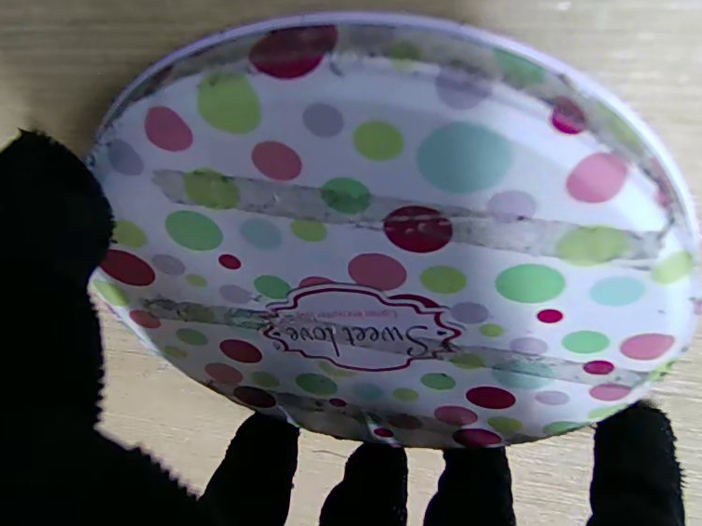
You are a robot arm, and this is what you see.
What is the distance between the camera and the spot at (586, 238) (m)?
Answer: 0.082 m
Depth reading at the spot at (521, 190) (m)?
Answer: 0.077 m
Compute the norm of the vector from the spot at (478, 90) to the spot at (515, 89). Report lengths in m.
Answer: 0.005 m
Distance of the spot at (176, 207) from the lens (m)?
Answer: 0.087 m
